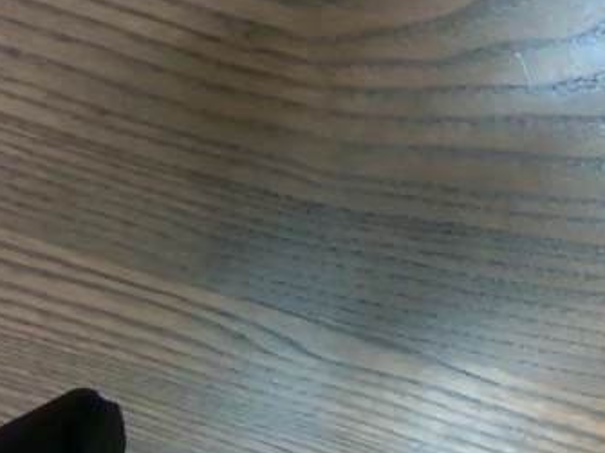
What depth does the camera see the point at [138, 401] at?
22.7 cm
Work out how far the point at [437, 295] is from the camera's viewpoint.
18.4 cm
Tell me the distance from the viewpoint to the point at [138, 358].
22.0 cm
camera to the point at [452, 358] distance pls
19.1 cm
Need depth of the point at [0, 20] from the camera.
18.7 cm
Is the gap between the camera and the point at [38, 262] smaller than 40 cm? Answer yes or no.
yes
